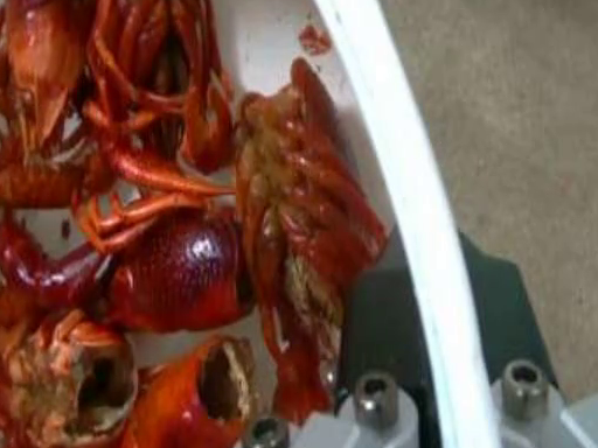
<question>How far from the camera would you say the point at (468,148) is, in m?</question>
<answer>0.721 m</answer>
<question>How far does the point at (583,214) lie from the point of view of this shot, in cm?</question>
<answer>66.1 cm</answer>
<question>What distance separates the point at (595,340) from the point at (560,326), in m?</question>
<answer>0.046 m</answer>
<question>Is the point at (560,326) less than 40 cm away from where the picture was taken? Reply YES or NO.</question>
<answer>NO</answer>
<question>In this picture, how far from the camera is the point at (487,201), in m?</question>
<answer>0.715 m</answer>
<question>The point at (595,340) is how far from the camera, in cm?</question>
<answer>67.4 cm</answer>
